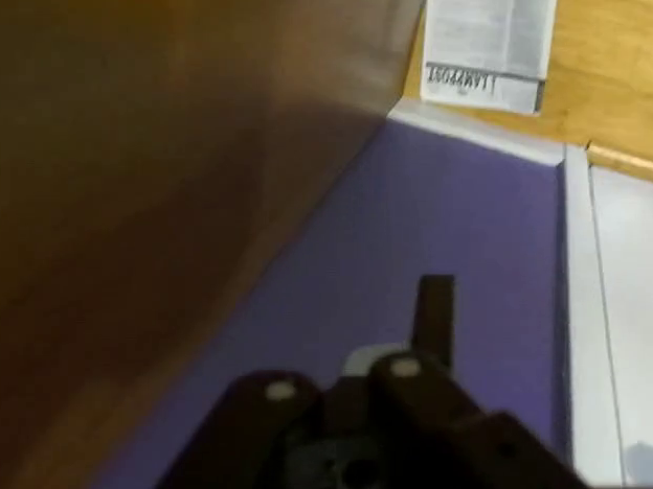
- farther one between the point at (476,149) and the point at (492,464): the point at (476,149)
- sensor-to-point at (306,273) distance: 79 centimetres
- Euclidean distance the point at (492,464) to the point at (378,143): 110 centimetres
- the point at (614,141) distance from lens: 132 centimetres
- nearer to lens (the point at (46,327) / the point at (378,143)): the point at (46,327)
- the point at (614,141) / the point at (46,327) distance: 115 centimetres
- sensor-to-point at (516,30) distance: 130 centimetres
